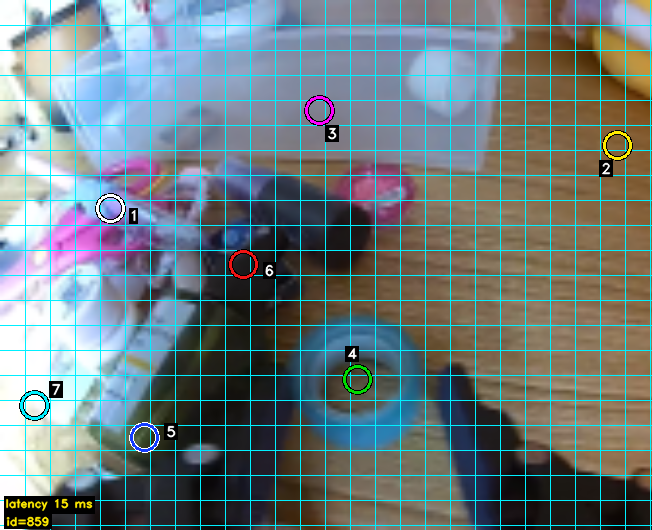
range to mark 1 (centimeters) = 15.6
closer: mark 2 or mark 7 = mark 7
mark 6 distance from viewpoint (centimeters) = 13.6
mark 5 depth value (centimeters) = 8.8
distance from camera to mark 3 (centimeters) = 18.6
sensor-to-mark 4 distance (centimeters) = 13.1
